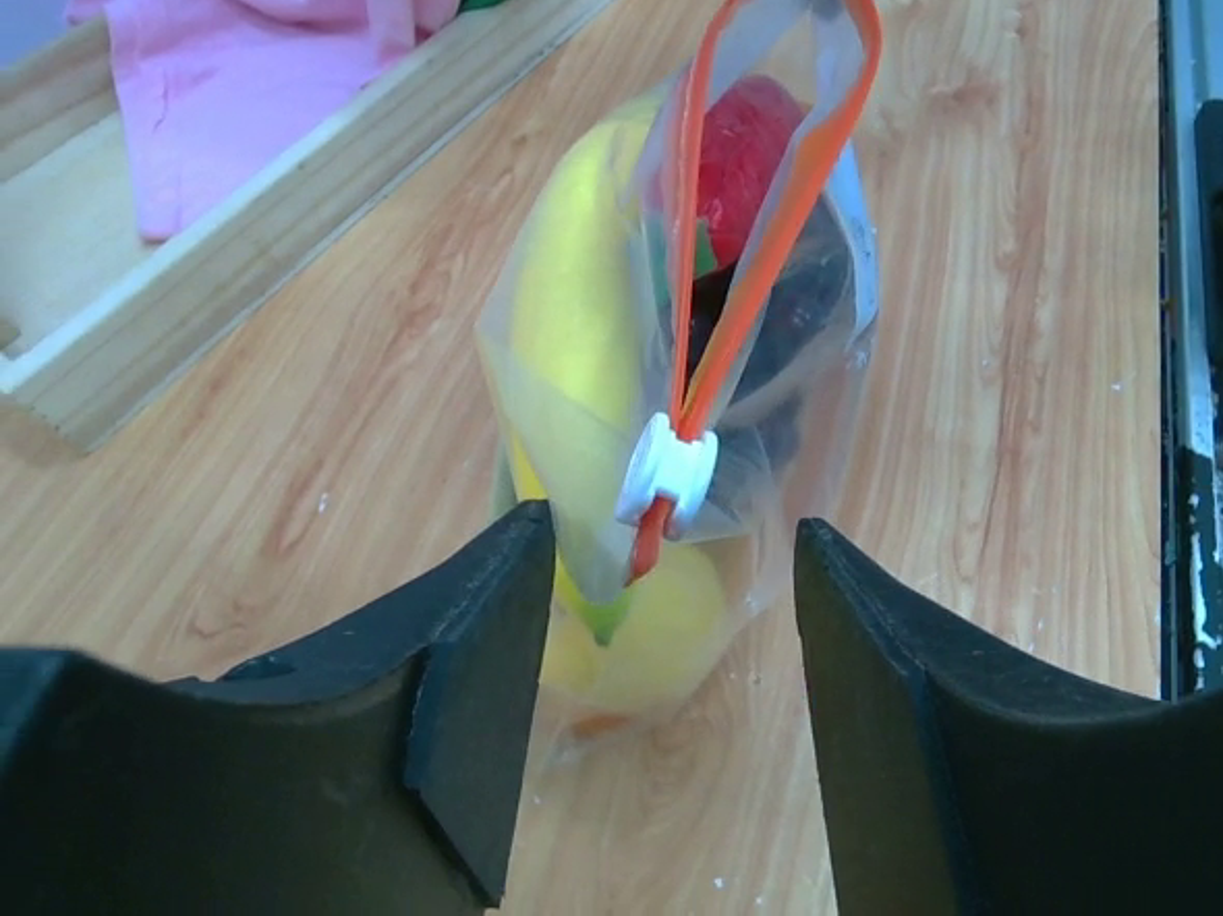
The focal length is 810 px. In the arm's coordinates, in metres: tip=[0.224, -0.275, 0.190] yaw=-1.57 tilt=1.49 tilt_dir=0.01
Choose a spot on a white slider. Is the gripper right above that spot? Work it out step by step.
White slider: pixel (670, 469)
Where the gripper would land: (672, 526)
Gap right in the picture ~ 0.001 m
Gap up in the picture ~ 0.001 m
Picture right, in the arm's axes = (cos(yaw), sin(yaw)) = (cos(-1.57), sin(-1.57)) = (0.001, -1.000)
Picture up, in the arm's axes = (-sin(yaw), cos(yaw)) = (1.000, 0.001)
Move = gap right * picture right + gap up * picture up = 0.001 * (0.001, -1.000) + 0.001 * (1.000, 0.001) = (0.001, -0.001) m
New position = tip + move = (0.224, -0.275) + (0.001, -0.001) = (0.225, -0.276) m
Distance to move = sqrt(0.001**2 + (-0.001)**2) = 0.001 m
Lined up (within 0.02 m)? 0.001 < 0.02, so yes
